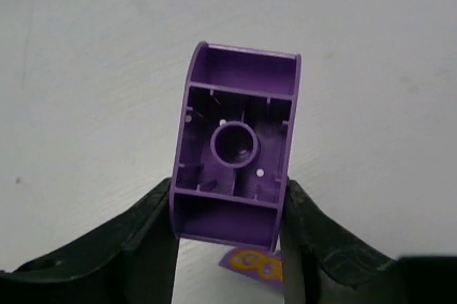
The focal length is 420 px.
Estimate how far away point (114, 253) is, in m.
0.082
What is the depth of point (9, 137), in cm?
33.4
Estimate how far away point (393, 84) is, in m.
0.352
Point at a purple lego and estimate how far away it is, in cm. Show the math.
Position in the image: (227, 185)
Opposite edges: (221, 242), (246, 50)
Span in pixels = sqrt((246 - 221)^2 + (242 - 50)^2) = 194 px
Actual span ≈ 6.0 cm
Depth = focal length * actual span / span in pixels = 420 * 6.0 / 194 = 13.0 cm
